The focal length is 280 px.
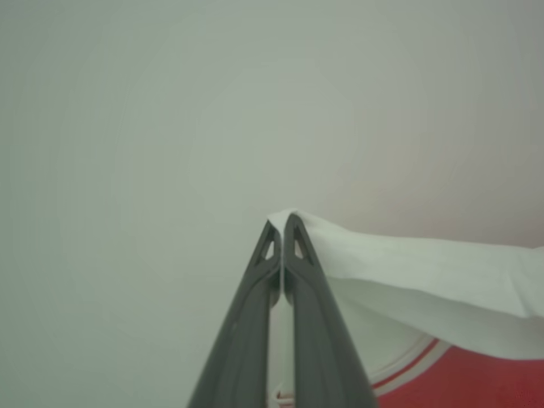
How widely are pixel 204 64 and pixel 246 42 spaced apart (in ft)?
0.15

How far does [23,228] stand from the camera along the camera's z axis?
281 mm

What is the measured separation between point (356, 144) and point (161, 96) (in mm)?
204

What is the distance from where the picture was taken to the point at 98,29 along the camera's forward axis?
263mm

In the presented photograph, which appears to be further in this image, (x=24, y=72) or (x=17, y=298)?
(x=17, y=298)

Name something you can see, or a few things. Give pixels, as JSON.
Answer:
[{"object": "white sleeve", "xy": [425, 271]}]

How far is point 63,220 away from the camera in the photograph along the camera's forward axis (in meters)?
0.28

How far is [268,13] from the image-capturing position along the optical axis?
26.7cm

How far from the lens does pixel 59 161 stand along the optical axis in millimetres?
276

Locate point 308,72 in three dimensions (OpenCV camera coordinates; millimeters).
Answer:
(36, -129, 277)

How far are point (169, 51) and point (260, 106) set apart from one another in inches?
3.94

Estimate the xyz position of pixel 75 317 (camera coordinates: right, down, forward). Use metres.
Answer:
(-0.222, 0.127, 0.303)

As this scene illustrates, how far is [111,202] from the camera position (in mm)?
287

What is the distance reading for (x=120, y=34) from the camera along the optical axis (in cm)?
26.5

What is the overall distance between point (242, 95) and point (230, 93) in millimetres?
12

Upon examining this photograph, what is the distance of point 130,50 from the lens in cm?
26.8
